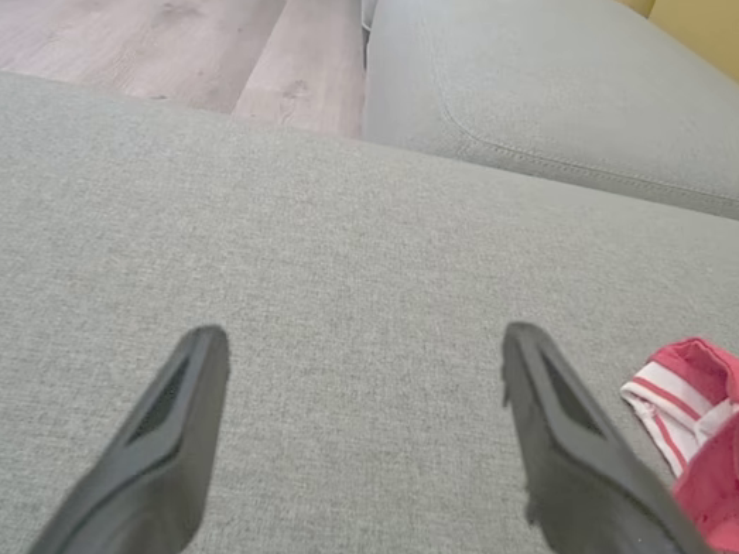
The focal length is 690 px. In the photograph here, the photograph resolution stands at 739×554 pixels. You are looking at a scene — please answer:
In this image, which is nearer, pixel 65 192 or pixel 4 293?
pixel 4 293

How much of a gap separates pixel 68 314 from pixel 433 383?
5.62 inches

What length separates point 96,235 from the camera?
11.99 inches

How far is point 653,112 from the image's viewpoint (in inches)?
29.90

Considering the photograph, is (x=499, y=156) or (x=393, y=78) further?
(x=393, y=78)

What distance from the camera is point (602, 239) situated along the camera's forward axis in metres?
0.412

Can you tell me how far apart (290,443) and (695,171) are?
1.977 ft

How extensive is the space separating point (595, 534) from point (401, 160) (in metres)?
0.402

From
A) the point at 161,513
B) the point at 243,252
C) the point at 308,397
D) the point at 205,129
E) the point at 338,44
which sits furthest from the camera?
the point at 338,44

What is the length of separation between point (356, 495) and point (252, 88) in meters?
1.441

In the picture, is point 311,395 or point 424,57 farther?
point 424,57

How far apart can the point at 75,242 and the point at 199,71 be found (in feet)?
4.507

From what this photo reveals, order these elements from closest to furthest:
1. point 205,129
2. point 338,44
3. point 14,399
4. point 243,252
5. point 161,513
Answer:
point 161,513 < point 14,399 < point 243,252 < point 205,129 < point 338,44

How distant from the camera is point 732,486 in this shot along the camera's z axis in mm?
219

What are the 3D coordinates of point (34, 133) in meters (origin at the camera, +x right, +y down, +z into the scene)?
(-0.185, -0.080, 0.379)

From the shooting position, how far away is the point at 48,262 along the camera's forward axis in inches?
11.15

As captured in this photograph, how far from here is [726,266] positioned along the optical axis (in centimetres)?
42.0

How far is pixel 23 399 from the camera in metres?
0.225

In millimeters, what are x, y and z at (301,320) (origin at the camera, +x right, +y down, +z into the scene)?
(-28, 18, 285)

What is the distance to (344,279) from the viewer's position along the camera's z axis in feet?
1.033

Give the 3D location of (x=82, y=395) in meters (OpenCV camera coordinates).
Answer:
(-0.097, 0.040, 0.232)

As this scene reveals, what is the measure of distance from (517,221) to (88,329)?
0.251 metres

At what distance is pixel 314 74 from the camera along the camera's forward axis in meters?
1.729
